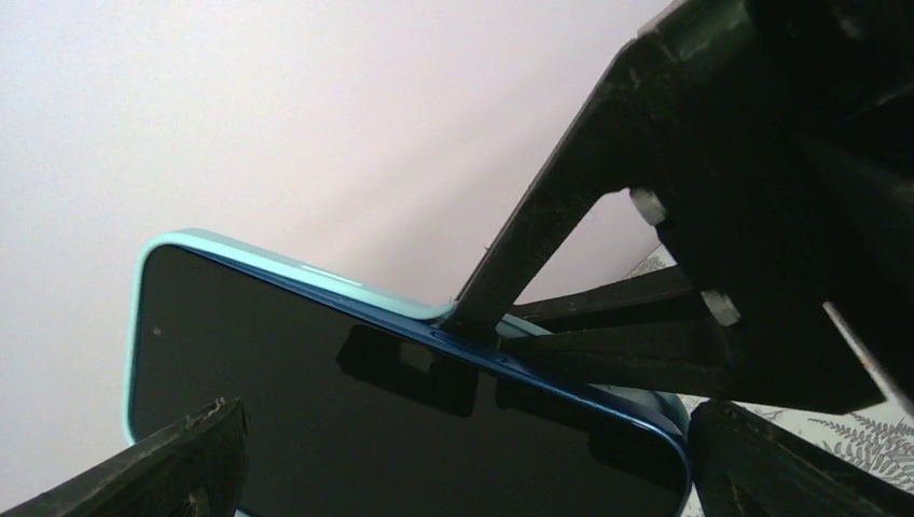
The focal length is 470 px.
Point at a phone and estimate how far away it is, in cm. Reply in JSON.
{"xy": [411, 425], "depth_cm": 11.1}
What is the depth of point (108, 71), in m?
0.316
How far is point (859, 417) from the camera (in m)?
0.383
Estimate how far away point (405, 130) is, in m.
0.432
